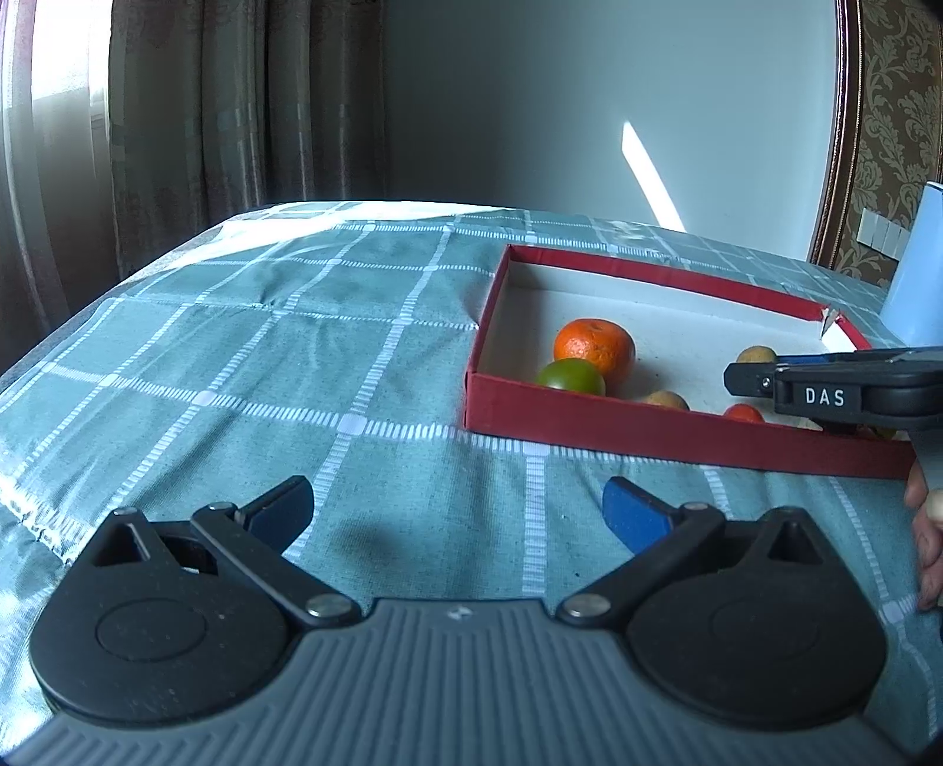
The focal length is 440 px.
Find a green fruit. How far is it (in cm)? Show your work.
Position in the image: (564, 373)
Edge pixels: (542, 369), (604, 379)
Size in the image = sqrt((604 - 542)^2 + (379 - 369)^2) = 63 px
Physical size ≈ 3.0 cm
Depth = focal length * physical size / size in the image = 440 * 3.0 / 63 = 21.0 cm
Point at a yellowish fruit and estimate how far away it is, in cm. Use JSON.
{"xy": [682, 405], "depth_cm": 19.2}
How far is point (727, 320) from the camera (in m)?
0.322
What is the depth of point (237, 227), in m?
0.493
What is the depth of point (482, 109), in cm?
103.3
